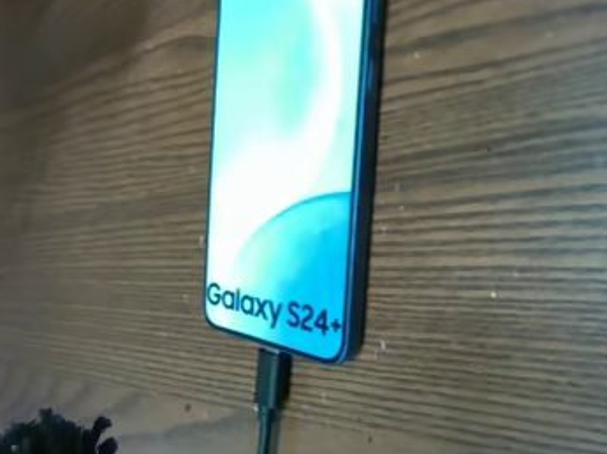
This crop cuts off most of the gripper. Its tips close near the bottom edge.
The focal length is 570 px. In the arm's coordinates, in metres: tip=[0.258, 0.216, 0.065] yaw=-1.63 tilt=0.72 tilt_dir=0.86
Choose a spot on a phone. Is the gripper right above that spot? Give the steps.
Phone: at (296, 134)
Spot straight below the gripper: (533, 359)
Offset right in the picture ≈ -0.081 m
Offset up in the picture ≈ 0.069 m
Picture right, in the arm's axes = (cos(yaw), sin(yaw)) = (cos(-1.63), sin(-1.63)) = (-0.059, -0.998)
Picture up, in the arm's axes = (-sin(yaw), cos(yaw)) = (0.998, -0.059)
Move = offset right * picture right + offset up * picture up = -0.081 * (-0.059, -0.998) + 0.069 * (0.998, -0.059) = (0.074, 0.077) m
New position = tip + move = (0.258, 0.216) + (0.074, 0.077) = (0.332, 0.293) m
Length of the move = sqrt(0.074^2 + 0.077^2) = 0.107 m
Lined up (within 0.02 m)? 0.107 >= 0.02, so no
